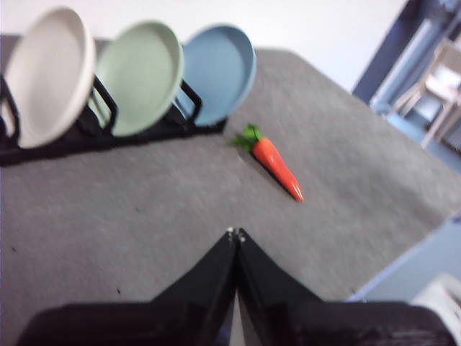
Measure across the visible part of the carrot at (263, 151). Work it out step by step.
Actual size ≈ 14.6 cm
Endpoints: (242, 133), (298, 182)
Size in pixels = √((298 − 242)² + (182 − 133)²) = 74 px
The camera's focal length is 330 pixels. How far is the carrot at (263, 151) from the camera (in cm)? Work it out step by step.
Depth = focal length × actual size ÷ size in pixels = 330 × 14.6 ÷ 74 = 65.1 cm
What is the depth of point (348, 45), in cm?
143.5
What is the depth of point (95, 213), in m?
0.43
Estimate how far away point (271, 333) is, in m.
0.07
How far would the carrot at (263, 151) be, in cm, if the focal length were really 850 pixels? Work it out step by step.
Depth = focal length × actual size ÷ size in pixels = 850 × 14.6 ÷ 74 = 167.7 cm
